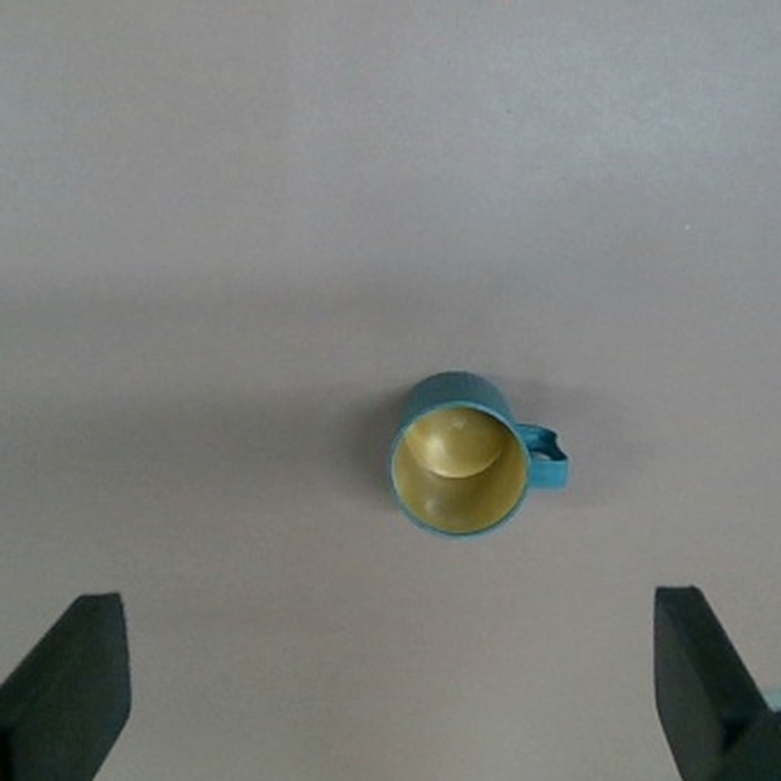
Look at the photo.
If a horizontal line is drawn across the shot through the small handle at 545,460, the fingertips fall below it.
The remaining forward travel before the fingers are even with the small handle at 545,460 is 380 mm.
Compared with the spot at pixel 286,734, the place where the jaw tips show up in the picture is higher.
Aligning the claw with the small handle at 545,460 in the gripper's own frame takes 73 mm right and 96 mm down.
